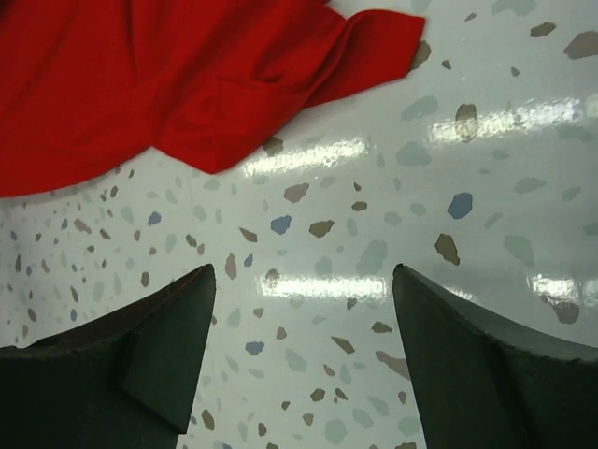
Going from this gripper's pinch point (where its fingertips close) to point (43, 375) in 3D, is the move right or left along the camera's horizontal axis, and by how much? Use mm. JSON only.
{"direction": "left", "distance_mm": 37}

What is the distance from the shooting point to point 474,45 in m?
0.193

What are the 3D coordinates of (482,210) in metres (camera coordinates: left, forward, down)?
(-0.097, 0.201, -0.011)

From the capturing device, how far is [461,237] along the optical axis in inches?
8.18

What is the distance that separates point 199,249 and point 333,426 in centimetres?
17.2

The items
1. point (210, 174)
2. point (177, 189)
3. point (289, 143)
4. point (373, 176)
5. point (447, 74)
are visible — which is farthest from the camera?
point (177, 189)

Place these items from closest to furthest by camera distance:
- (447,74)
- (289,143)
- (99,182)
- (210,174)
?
(447,74) → (289,143) → (210,174) → (99,182)

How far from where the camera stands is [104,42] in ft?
1.068

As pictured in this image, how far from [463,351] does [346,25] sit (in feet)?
0.620

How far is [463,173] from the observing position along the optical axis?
20.3 centimetres

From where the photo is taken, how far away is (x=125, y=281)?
36.1cm

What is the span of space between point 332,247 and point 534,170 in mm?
124

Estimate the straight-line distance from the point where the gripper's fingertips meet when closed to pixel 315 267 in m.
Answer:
0.107

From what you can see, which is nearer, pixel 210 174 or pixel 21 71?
pixel 210 174

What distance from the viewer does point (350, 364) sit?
25.1cm

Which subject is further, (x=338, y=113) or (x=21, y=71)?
(x=21, y=71)

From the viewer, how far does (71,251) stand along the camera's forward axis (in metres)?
0.401

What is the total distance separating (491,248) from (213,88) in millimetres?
216

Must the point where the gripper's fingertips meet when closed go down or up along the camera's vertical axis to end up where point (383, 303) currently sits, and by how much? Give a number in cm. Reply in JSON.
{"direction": "down", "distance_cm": 2.9}

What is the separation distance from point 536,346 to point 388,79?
18.1cm

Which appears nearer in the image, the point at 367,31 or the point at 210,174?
the point at 367,31

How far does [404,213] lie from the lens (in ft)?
0.728

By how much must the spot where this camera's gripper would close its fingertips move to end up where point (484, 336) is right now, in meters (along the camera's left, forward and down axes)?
(-0.040, -0.070, 0.005)

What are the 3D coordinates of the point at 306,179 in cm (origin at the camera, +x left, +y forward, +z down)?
(0.0, 25.1, -3.5)

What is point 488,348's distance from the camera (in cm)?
7.4

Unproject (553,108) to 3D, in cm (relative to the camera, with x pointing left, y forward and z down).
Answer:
(-12.3, 18.0, -6.1)
